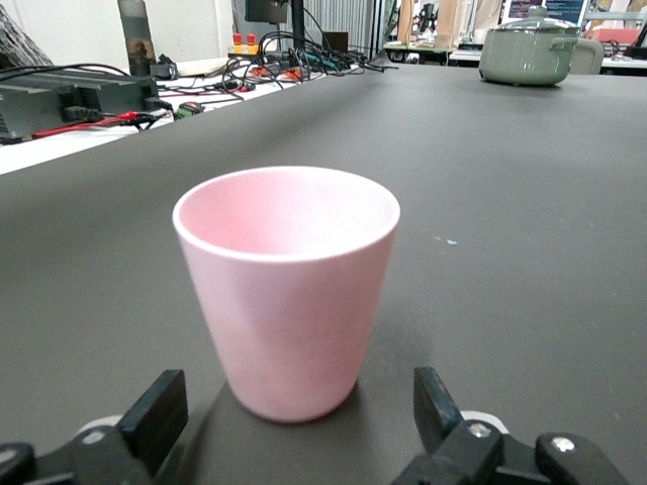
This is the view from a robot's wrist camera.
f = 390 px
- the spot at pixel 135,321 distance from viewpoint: 0.20 m
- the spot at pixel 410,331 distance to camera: 0.20 m
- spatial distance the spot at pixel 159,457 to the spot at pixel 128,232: 0.20 m
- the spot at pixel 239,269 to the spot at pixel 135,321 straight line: 0.12 m
